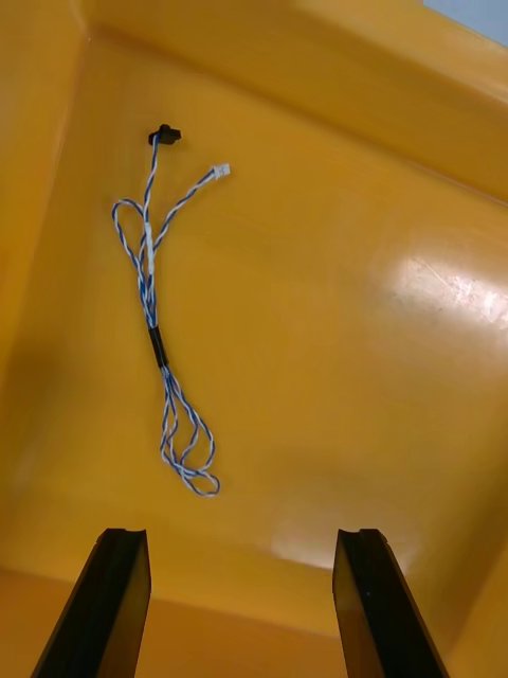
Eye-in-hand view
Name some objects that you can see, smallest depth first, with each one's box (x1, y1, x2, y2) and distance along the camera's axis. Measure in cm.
- blue white twisted cable: [112, 133, 230, 498], 19.3 cm
- yellow plastic bin: [0, 0, 508, 678], 20.8 cm

